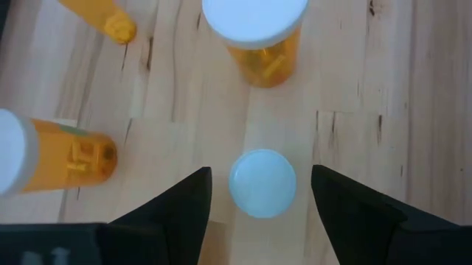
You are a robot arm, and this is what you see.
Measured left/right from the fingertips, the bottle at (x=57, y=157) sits 10.7 cm to the left.
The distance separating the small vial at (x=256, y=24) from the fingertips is 6.4 cm.
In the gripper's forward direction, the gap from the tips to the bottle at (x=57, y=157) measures 1.8 cm.
